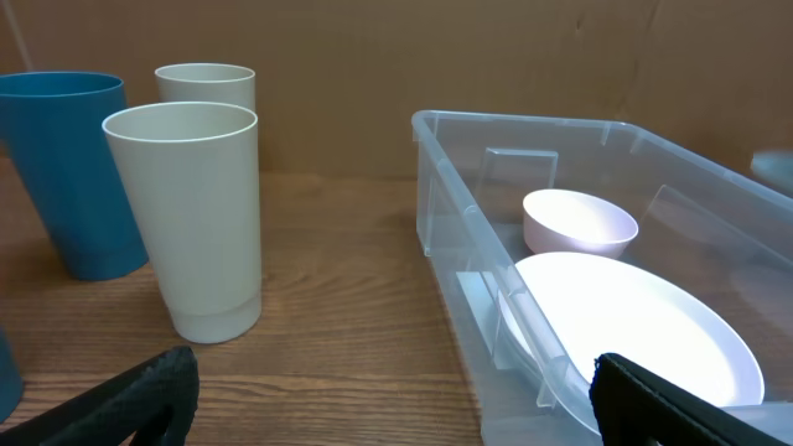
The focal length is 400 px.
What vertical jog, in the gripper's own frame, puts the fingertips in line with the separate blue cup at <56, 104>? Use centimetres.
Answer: up 2.5 centimetres
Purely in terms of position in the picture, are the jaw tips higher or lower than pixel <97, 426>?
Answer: higher
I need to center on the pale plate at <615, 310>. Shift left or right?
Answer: right
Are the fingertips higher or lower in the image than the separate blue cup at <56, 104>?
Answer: lower
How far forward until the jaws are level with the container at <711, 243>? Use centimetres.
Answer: 25.9 centimetres
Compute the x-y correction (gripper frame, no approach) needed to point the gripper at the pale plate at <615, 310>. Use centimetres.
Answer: right 19.0 centimetres, then down 15.0 centimetres
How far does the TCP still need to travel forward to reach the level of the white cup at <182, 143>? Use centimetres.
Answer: 14.8 centimetres
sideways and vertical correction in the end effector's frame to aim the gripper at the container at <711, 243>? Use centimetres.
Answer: right 29.5 centimetres, then down 10.9 centimetres
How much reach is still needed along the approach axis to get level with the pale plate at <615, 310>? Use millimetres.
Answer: 211 millimetres
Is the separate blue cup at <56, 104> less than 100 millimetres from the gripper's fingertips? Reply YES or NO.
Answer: NO
